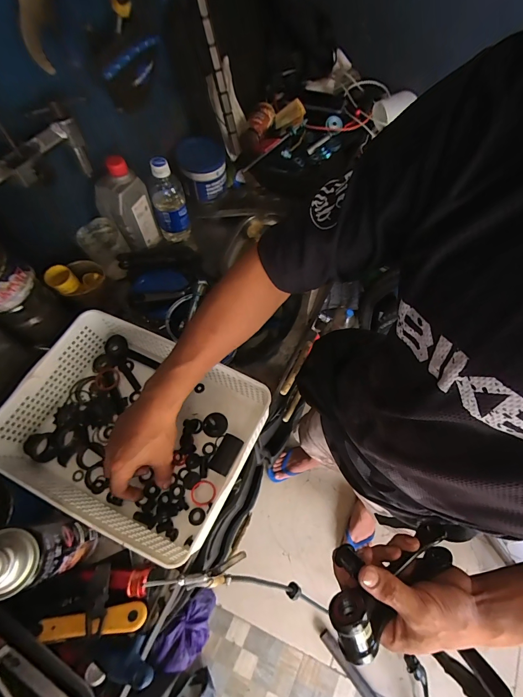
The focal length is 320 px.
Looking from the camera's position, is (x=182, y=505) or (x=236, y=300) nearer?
(x=236, y=300)

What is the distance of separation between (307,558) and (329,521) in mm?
157

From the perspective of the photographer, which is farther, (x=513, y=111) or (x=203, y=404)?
(x=203, y=404)

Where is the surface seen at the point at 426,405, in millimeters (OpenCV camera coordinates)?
(148, 52, 270)

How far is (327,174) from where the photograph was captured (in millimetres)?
788

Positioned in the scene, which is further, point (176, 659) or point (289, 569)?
point (289, 569)

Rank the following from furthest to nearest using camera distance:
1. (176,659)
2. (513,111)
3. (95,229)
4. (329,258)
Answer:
(176,659) > (95,229) > (329,258) > (513,111)

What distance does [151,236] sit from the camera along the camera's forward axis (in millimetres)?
685

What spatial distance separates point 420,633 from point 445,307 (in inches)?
10.94

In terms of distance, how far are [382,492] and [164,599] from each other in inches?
13.33

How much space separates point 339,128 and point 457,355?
31.29 inches

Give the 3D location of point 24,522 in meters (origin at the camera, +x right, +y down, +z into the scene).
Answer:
(-0.286, 0.216, 0.414)

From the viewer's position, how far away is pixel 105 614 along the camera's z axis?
39.9 cm

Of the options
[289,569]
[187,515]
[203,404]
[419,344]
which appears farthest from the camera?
[289,569]

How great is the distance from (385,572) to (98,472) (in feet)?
1.37

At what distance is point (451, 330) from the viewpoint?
0.712ft

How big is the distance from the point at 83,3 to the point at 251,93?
619 millimetres

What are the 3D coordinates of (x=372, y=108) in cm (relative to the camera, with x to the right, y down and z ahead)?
(28.4, -58.9, 81.8)

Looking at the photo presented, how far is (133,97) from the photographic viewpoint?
0.59 metres

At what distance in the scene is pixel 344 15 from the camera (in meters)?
0.84

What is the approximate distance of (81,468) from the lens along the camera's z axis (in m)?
0.50

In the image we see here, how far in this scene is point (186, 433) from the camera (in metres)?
0.50

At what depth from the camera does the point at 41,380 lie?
1.665 ft
